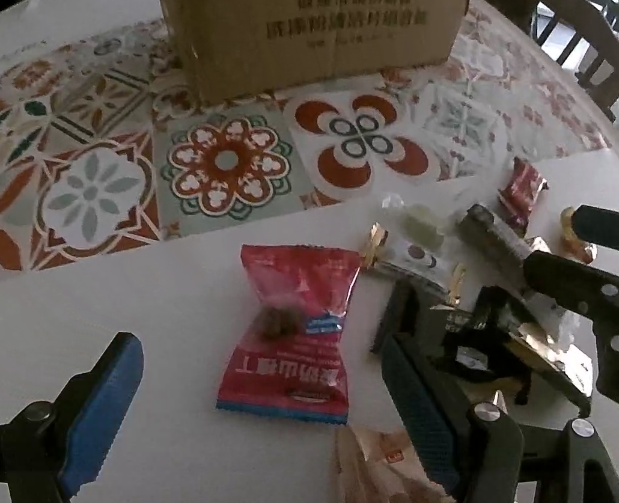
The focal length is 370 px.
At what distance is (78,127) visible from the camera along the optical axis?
0.744ft

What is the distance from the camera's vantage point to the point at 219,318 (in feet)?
0.561

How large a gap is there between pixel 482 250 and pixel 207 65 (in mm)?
199

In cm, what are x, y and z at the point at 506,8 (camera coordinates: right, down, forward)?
(39.8, -45.3, 52.2)

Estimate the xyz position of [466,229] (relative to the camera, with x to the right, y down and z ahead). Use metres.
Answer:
(0.090, -0.012, 0.198)

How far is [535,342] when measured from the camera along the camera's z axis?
0.500ft

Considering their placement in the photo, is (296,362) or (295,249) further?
(295,249)

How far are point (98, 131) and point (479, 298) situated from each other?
26.9 cm

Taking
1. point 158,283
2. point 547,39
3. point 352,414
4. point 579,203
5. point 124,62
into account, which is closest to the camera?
point 352,414

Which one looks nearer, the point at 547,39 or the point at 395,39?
the point at 395,39

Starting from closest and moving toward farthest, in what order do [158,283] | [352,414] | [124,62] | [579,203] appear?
[352,414] → [158,283] → [579,203] → [124,62]

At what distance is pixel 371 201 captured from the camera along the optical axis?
211 millimetres

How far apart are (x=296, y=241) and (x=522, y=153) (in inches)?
7.67

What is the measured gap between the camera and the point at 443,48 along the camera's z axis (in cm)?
26.9

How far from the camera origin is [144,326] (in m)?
0.165

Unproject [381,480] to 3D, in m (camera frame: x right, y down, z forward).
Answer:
(0.030, 0.088, 0.121)

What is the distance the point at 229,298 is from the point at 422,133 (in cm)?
17.2

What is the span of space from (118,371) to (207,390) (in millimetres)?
73

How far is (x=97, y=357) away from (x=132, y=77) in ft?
0.747

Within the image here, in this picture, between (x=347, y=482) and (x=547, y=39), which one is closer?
(x=347, y=482)

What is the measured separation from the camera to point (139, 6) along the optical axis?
0.330 m

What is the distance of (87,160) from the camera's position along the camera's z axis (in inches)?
8.35

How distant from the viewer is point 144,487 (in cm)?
12.8
